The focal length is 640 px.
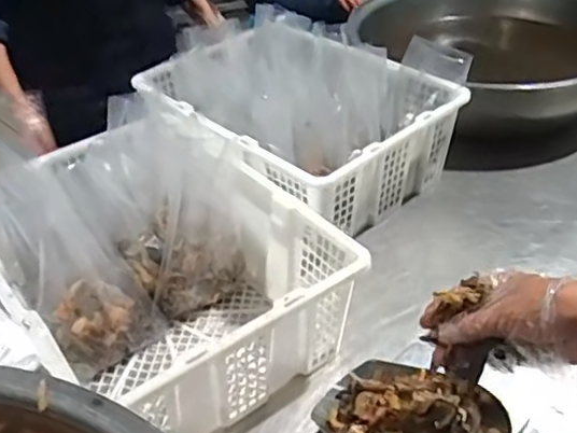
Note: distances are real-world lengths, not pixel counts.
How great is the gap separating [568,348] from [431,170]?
0.662m

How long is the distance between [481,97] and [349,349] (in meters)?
0.593

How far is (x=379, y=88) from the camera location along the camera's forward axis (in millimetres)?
1069

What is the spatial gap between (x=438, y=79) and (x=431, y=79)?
0.013 meters

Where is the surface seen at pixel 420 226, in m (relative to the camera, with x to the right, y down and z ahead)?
(0.209, 0.016, 1.020)

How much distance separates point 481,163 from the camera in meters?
1.152

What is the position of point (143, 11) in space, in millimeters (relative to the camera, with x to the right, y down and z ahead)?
(-328, -465, 1457)

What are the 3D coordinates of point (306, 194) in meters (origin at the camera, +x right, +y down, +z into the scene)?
(0.025, -0.031, 0.908)

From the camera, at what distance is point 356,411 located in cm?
61.0

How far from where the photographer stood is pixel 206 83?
1158 mm

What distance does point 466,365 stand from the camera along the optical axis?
514 millimetres

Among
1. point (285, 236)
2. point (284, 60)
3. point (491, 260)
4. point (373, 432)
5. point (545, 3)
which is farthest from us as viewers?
point (545, 3)

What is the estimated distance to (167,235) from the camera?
35.02 inches

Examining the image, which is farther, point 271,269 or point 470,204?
point 470,204

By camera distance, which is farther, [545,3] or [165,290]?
[545,3]

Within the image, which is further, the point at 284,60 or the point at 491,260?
the point at 284,60

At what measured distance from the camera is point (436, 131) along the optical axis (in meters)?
1.040

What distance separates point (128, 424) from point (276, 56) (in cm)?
75.7

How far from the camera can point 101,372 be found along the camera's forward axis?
81.3cm

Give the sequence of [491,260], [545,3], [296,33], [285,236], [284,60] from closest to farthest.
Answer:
[285,236], [491,260], [284,60], [296,33], [545,3]

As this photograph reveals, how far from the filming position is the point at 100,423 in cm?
55.3

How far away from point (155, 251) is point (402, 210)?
1.333 ft

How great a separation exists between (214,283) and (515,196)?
0.538m
